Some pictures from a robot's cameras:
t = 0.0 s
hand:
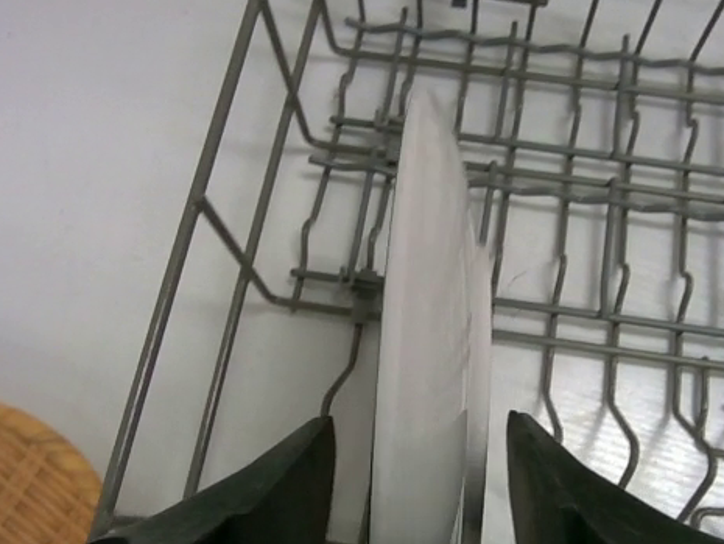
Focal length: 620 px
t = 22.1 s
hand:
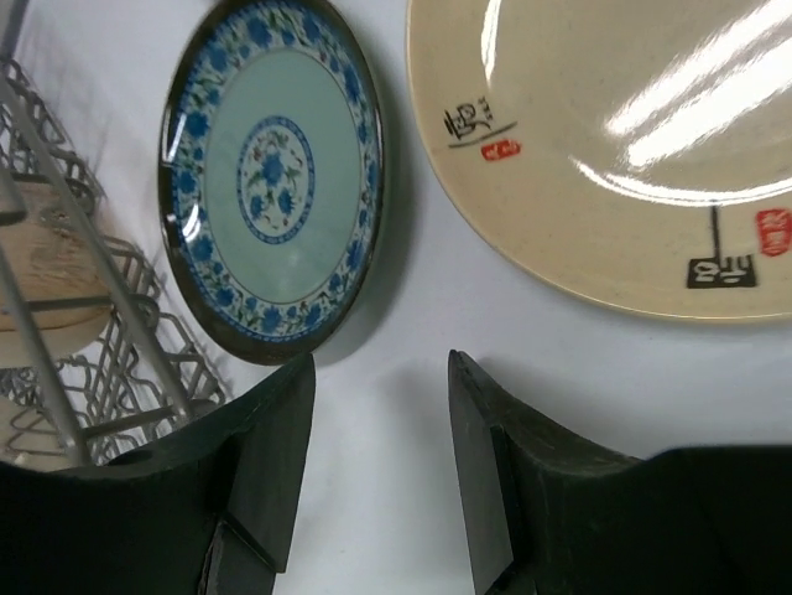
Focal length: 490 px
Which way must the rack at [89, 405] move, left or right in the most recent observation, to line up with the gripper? right
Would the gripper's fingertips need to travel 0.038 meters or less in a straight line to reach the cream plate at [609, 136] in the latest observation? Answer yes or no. No
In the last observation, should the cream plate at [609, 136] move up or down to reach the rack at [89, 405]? down
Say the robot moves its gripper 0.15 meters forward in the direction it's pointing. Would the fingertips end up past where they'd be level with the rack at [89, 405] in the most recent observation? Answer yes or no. Yes
